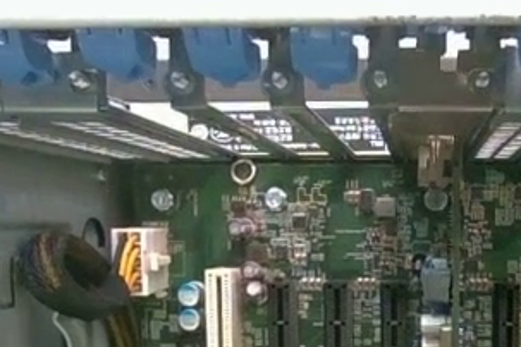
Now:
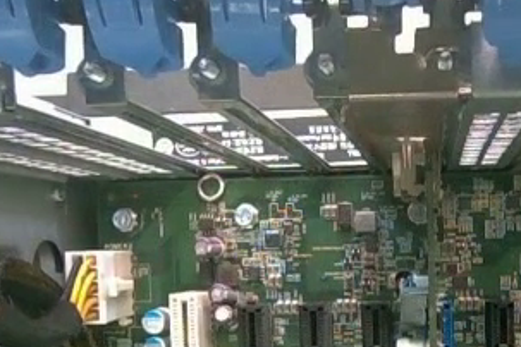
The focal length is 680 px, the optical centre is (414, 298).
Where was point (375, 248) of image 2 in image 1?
[394, 231]
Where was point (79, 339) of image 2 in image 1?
[122, 309]
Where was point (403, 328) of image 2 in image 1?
[421, 306]
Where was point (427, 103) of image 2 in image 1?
[463, 114]
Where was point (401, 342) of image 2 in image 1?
[424, 317]
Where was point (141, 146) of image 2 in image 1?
[194, 137]
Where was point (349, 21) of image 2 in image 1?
[401, 42]
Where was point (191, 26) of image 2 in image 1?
[265, 43]
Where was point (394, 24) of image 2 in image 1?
[439, 46]
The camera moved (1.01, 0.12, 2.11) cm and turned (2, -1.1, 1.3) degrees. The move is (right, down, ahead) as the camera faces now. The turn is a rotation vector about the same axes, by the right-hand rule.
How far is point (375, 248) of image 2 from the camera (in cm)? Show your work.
In image 1: (394, 231)
Lens distortion: small
Corrected for the turn = (394, 231) rotated by (-2, 1.1, -1.3) degrees = (406, 255)
Shift in x = 406 - 375 = 31 px
Pixels from centre = 406 - 414 = -8 px
Depth = (focal length · move right - pixels from centre · move ahead) / shift = (680 · 1.01 - (-8) · 2.11) / 31 = (686.8 - (-16.88)) / 31 = 703.68 / 31 = 22.7 cm
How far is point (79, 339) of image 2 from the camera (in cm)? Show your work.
In image 1: (122, 309)
Lens distortion: small
Corrected for the turn = (122, 309) rotated by (-2, 1.1, -1.3) degrees = (138, 339)
Shift in x = 138 - 79 = 59 px
Pixels from centre = 138 - 414 = -276 px
Depth = (focal length · move right - pixels from centre · move ahead) / shift = (680 · 1.01 - (-276) · 2.11) / 59 = (686.8 - (-582.36)) / 59 = 1269.16 / 59 = 21.5 cm
